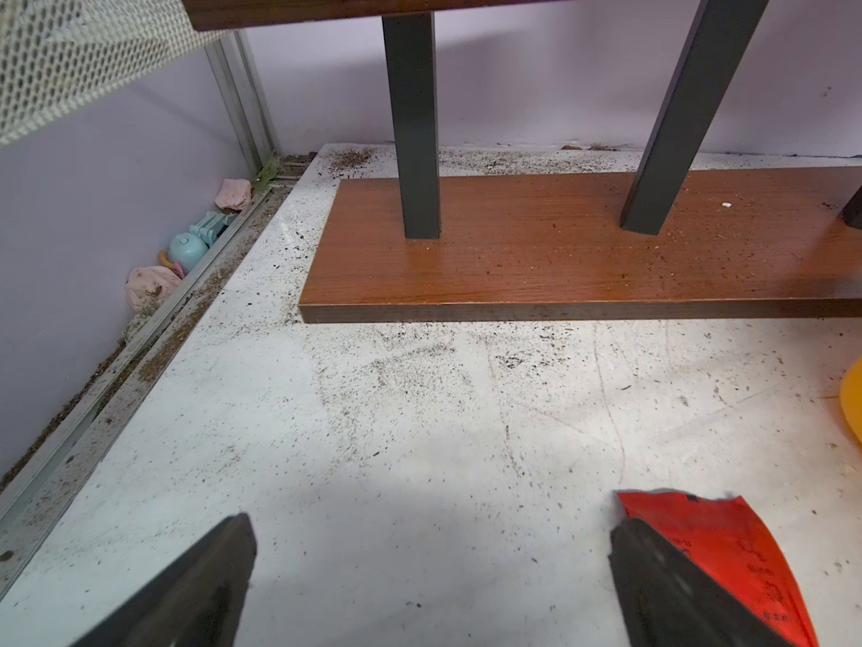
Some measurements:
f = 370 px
**Question:** Looking at this frame, how far are the fingertips from the red pouch (inches)?
**Answer:** approx. 4.9 in

